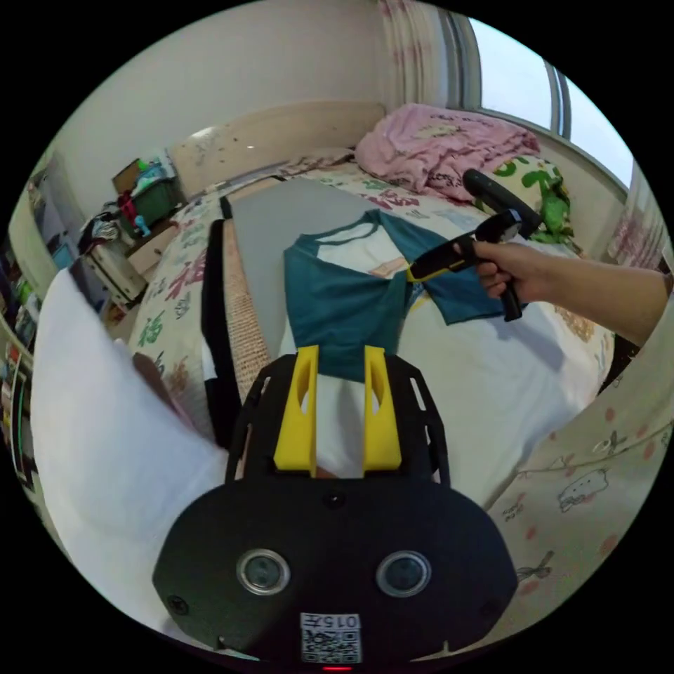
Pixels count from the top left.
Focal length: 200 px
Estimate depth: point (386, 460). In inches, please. Around 2.4 inches.
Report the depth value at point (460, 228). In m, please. The camera is 0.556 metres from point (460, 228).
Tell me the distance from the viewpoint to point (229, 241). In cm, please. Roughly 62.6 centimetres.
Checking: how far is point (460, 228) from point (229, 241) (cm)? Around 85.5 centimetres.
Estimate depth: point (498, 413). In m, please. I'd say 0.244 metres.
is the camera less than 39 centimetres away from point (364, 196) nope
